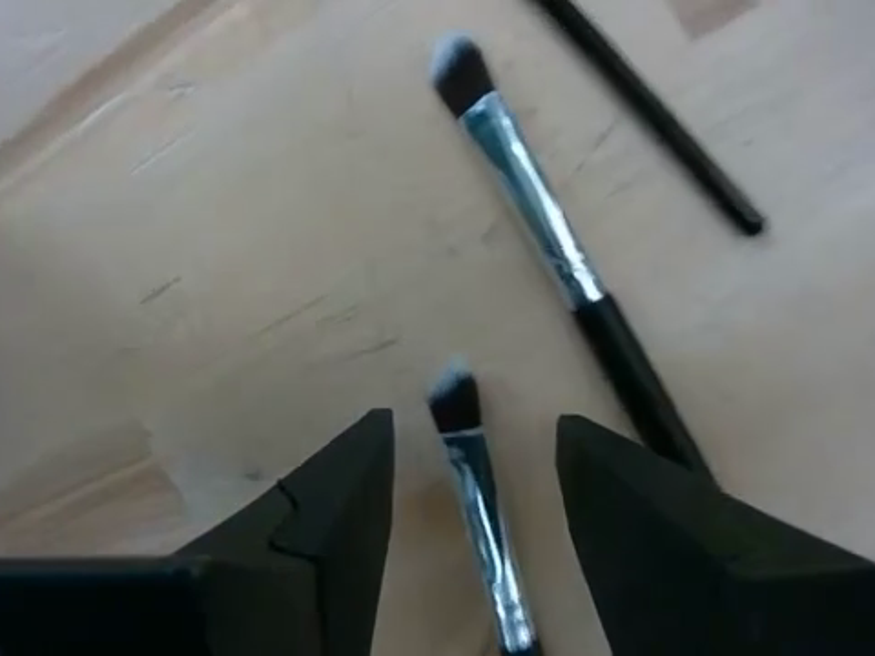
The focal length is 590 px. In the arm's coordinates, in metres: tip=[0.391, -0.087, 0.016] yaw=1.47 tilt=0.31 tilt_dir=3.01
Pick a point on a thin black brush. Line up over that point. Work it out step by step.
Thin black brush: pixel (483, 502)
Spot straight below the gripper: (477, 436)
Gap right in the image ≈ 0.001 m
Gap up in the image ≈ -0.012 m
Image right, in the arm's axes = (cos(yaw), sin(yaw)) = (cos(1.47), sin(1.47)) = (0.101, 0.995)
Image up, in the arm's axes = (-sin(yaw), cos(yaw)) = (-0.995, 0.101)
Move = gap right × image right + gap up × image up = 0.001 × (0.101, 0.995) + (-0.012) × (-0.995, 0.101) = (0.012, 0.000) m
Goal = tip + move = (0.391, -0.087) + (0.012, 0.000) = (0.403, -0.087) m
Distance to move = √(0.012² + 0.000²) = 0.012 m
Lined up before the move (within 0.02 m)? 0.012 < 0.02, so yes
